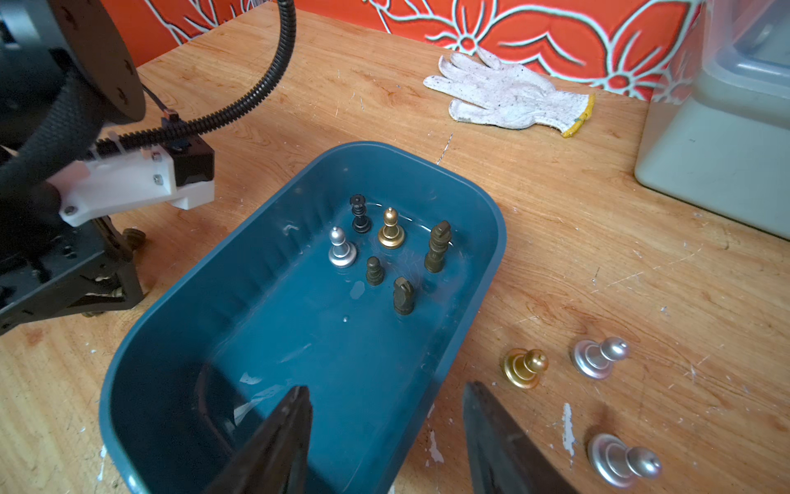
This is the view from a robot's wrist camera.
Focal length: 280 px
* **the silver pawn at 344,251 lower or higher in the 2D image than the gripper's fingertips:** Higher
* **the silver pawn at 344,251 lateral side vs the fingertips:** Left
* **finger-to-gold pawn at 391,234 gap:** 169 mm
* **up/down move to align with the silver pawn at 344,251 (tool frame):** Down: 28 mm
